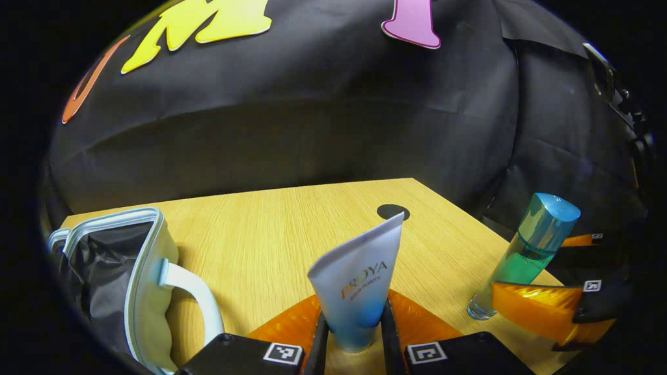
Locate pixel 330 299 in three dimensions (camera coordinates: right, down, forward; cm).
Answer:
(-0.3, 5.7, 8.0)

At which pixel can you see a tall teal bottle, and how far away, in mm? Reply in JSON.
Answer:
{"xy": [524, 254], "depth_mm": 85}

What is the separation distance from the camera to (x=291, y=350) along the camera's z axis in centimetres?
5.8

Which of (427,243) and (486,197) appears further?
(486,197)

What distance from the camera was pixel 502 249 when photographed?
0.20 metres

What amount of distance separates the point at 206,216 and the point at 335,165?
0.25m

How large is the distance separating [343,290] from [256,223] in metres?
0.22

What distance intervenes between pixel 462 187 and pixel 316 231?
0.43 m

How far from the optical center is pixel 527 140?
36.7cm

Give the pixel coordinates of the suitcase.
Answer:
(134, 287)

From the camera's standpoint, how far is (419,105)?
0.35 meters

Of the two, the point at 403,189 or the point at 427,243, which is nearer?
the point at 427,243

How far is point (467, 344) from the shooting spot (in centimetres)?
4.6

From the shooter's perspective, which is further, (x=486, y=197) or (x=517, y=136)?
(x=486, y=197)

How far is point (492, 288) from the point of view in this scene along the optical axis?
107mm

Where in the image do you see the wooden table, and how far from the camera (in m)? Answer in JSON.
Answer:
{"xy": [271, 241], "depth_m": 0.231}

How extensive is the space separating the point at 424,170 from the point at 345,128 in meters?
0.21

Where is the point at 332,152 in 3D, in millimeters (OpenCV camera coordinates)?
(-3, -73, 374)

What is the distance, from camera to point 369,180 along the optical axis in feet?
1.37

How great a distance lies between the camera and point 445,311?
5.24 inches
